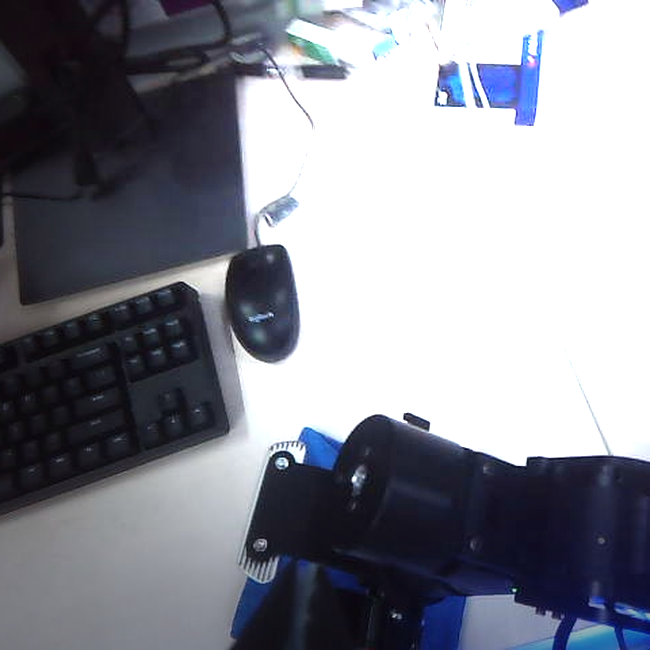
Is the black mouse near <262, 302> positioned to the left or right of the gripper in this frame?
Left
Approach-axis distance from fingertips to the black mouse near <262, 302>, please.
39.2 cm
